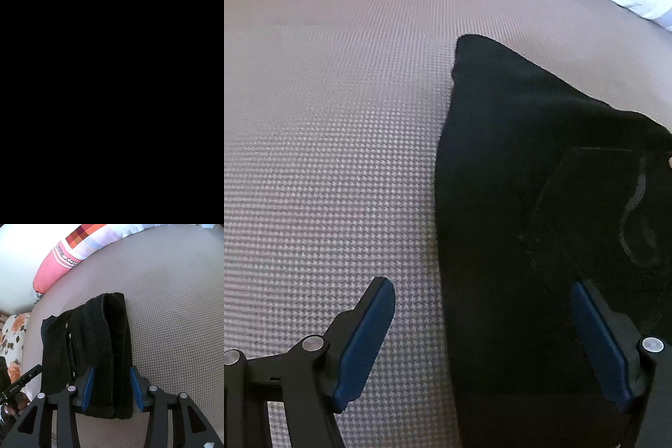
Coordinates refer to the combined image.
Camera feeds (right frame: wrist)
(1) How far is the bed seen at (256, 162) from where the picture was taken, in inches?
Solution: around 5.8 inches
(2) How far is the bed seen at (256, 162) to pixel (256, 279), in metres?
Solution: around 0.065 metres
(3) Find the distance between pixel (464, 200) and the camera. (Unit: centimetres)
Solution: around 14.0 centimetres
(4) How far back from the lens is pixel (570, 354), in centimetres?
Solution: around 12.1 centimetres
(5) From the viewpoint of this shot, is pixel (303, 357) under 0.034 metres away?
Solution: no
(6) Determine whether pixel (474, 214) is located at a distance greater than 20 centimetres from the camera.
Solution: no
